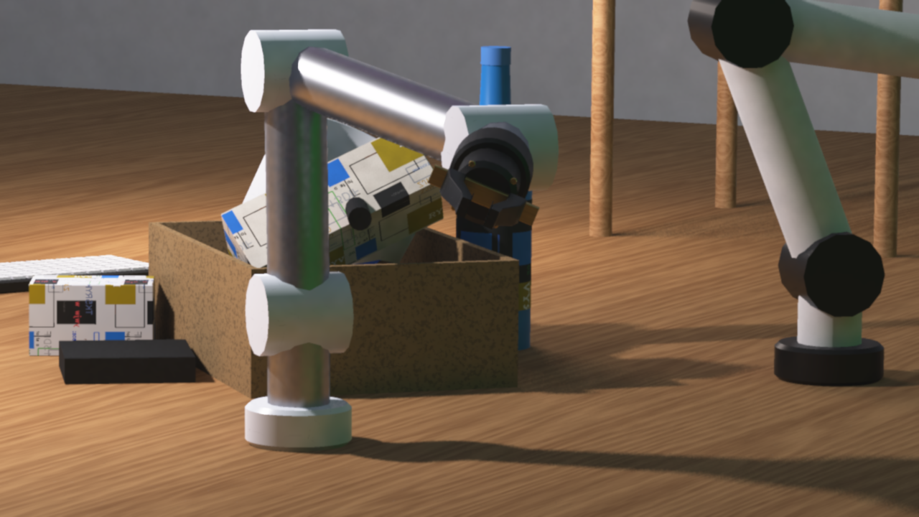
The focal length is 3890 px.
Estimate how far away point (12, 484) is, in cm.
313.2
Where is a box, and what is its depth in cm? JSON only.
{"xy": [126, 362], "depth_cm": 364.5}
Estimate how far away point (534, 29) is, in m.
6.54
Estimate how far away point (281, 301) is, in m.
3.29
